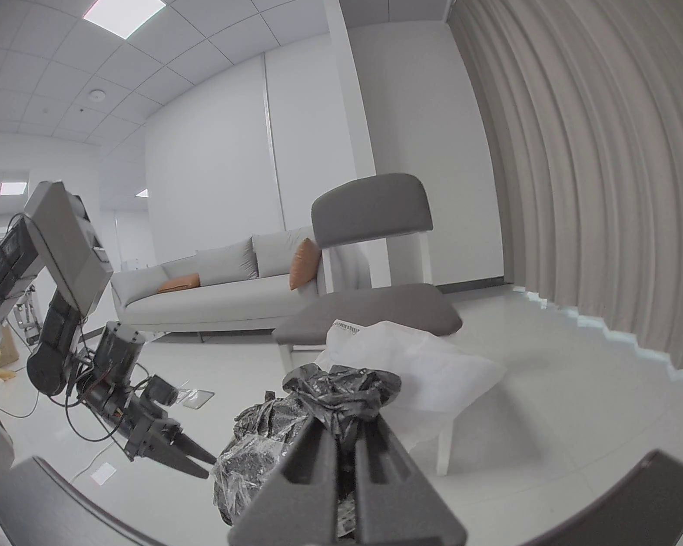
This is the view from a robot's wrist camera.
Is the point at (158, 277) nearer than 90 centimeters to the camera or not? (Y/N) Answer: N
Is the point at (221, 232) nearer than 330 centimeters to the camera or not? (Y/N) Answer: Y
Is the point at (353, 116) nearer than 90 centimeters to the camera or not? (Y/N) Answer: N
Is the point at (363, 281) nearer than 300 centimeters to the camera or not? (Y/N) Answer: Y
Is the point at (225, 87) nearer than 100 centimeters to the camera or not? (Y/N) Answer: N
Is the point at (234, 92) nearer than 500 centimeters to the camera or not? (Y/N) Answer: Y
